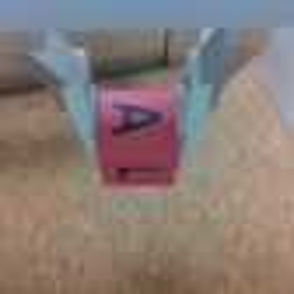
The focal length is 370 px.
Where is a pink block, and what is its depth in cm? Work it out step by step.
Position in the image: (138, 141)
Edge pixels: (99, 138), (176, 138)
Size in pixels = 176 - 99 = 77 px
True size: about 3.4 cm
Distance from the camera = focal length * true size / size in pixels = 370 * 3.4 / 77 = 16.3 cm
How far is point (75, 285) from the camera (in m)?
0.266
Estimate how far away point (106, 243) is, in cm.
28.4
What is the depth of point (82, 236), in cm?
28.6
